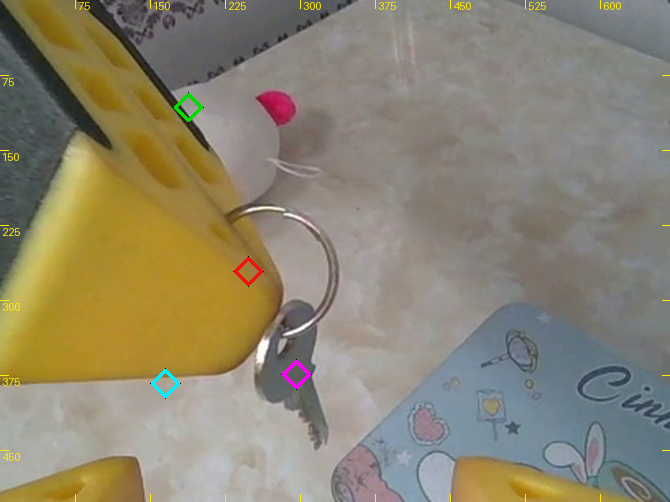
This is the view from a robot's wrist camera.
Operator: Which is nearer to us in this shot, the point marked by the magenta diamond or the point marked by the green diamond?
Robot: I'd say the point marked by the magenta diamond.
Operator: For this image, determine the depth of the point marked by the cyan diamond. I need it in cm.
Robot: It's about 40.1 centimetres away.
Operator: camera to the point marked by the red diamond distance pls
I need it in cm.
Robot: Its depth is about 9.1 centimetres.
